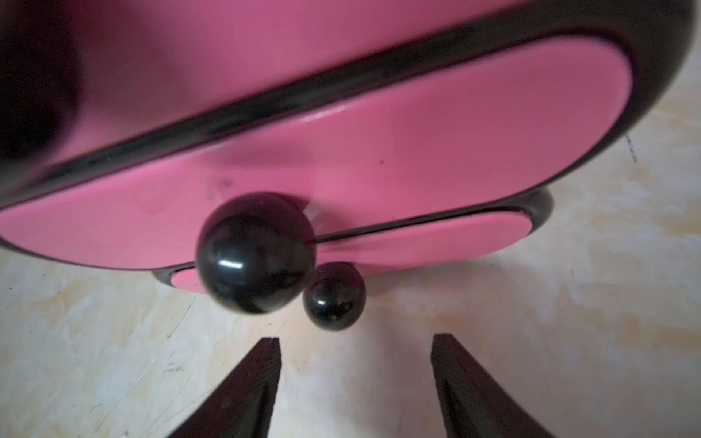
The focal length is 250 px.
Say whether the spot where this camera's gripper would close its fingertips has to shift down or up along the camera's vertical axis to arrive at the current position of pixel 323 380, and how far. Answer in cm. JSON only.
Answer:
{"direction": "down", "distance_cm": 3.5}

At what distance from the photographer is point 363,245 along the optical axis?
0.10 metres

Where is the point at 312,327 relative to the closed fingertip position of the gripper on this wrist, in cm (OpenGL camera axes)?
(-2.5, -1.3, -5.6)

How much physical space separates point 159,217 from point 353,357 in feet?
0.37

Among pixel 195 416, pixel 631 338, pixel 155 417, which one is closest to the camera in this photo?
pixel 195 416

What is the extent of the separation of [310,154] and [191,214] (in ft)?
0.14

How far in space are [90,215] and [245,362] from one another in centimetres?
6.0

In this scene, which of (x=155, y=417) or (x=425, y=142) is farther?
(x=155, y=417)

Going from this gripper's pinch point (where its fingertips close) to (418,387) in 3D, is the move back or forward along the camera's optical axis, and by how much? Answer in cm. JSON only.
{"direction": "forward", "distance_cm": 2.9}

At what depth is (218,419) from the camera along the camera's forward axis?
0.200 feet

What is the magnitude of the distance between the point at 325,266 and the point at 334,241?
0.02m

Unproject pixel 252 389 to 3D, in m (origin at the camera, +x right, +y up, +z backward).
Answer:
(-0.030, -0.049, -0.075)

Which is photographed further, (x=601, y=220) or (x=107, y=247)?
(x=601, y=220)

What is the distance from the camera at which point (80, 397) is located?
17.5 centimetres

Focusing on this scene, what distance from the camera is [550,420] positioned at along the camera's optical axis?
0.352ft

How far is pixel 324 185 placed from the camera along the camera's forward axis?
2.67 inches

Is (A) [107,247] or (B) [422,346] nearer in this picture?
(A) [107,247]

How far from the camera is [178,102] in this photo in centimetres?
4.5

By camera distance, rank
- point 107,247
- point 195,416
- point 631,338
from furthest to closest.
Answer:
point 631,338 > point 107,247 > point 195,416

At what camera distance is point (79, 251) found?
87 millimetres

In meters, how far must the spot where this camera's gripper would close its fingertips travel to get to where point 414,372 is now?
0.05

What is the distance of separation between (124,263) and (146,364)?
11.8 cm

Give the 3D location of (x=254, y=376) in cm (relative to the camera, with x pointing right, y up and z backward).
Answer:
(-3.0, -4.7, -7.7)

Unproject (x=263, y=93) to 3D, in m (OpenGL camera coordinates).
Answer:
(-0.016, 0.021, -0.046)

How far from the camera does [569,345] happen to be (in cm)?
11.6

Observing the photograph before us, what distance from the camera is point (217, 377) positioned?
0.15 metres

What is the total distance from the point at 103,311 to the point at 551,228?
330mm
